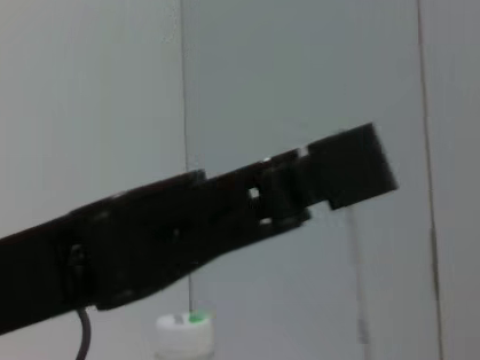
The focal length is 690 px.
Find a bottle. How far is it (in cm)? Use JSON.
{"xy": [181, 344], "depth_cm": 37.8}
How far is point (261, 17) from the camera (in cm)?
74.0
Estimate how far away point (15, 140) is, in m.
0.783
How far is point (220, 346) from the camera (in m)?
0.820
